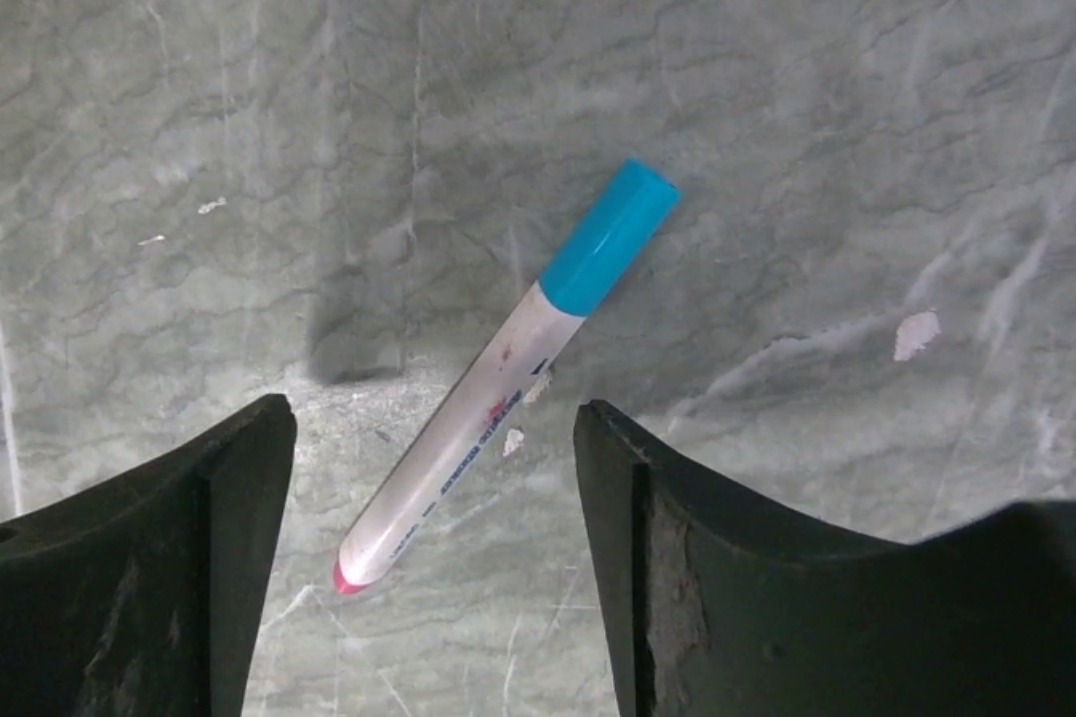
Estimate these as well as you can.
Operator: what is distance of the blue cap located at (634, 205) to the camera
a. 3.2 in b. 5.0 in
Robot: b.
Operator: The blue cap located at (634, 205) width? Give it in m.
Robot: 0.012 m
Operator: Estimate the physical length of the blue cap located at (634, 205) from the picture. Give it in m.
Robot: 0.030 m
